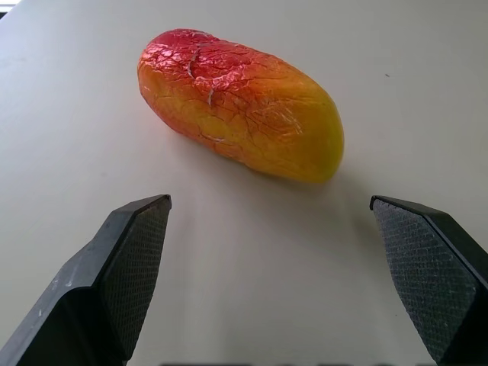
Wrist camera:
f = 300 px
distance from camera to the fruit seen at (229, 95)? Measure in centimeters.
It's 11.7 cm away.
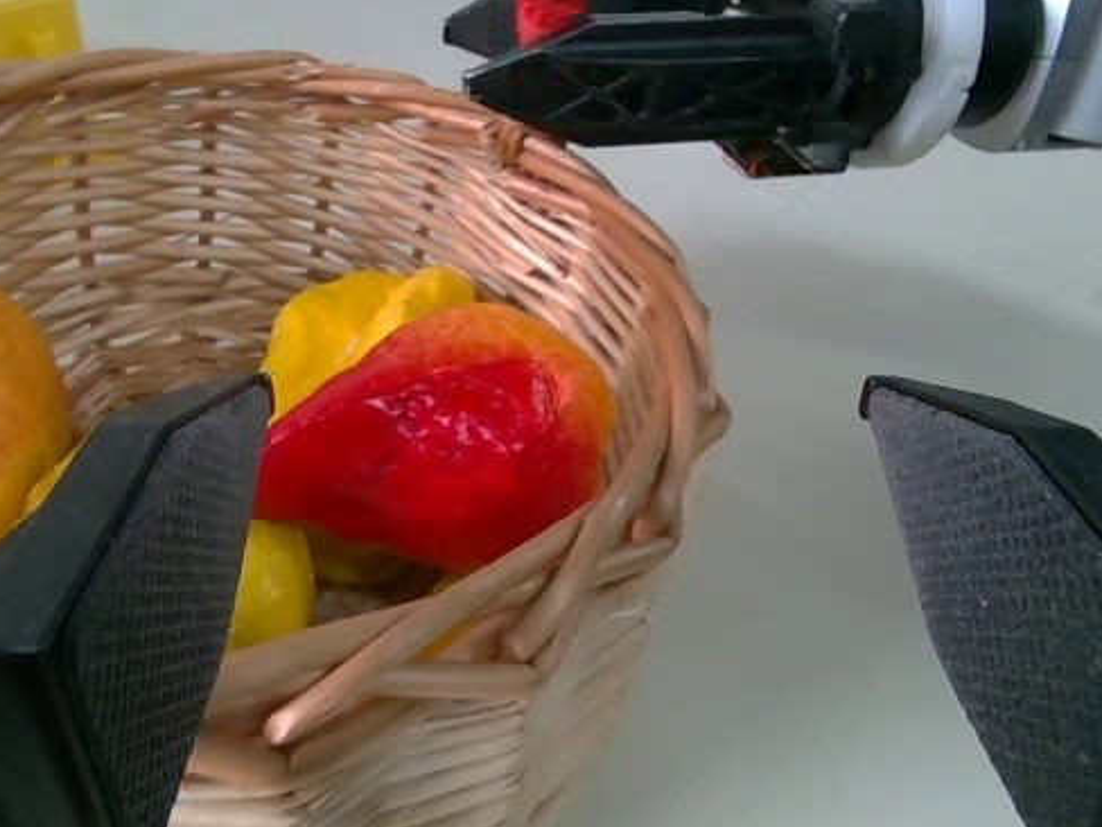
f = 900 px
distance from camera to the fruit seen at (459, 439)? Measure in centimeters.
It's 16.2 cm away.
